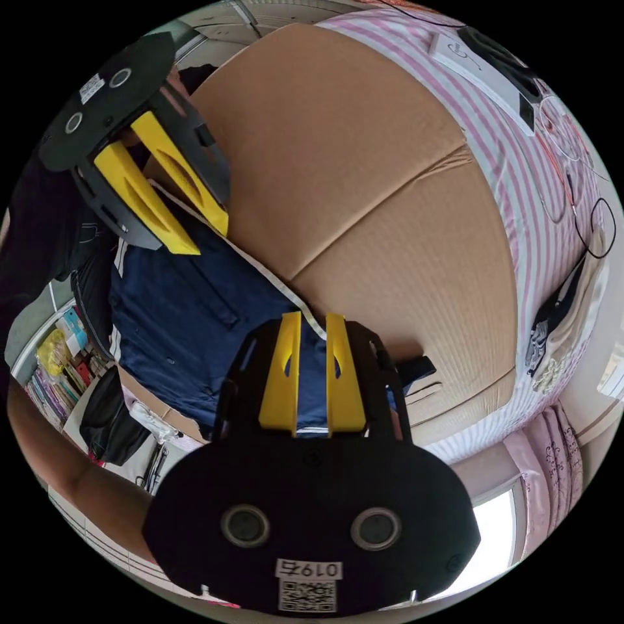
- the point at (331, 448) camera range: 0.047 meters
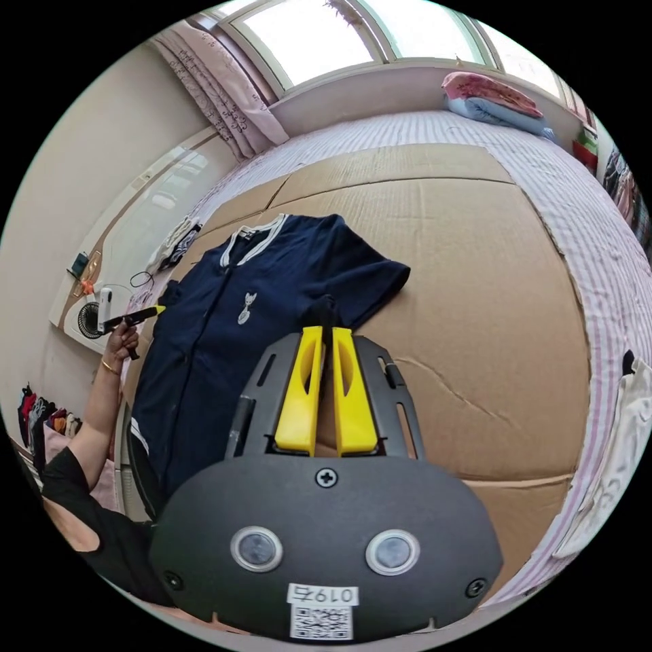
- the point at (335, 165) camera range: 0.551 meters
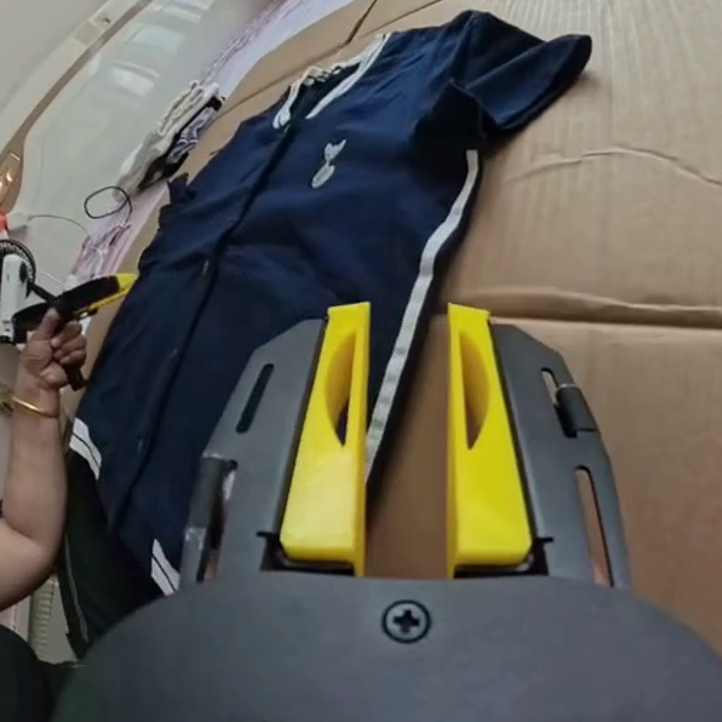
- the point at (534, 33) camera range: 0.310 meters
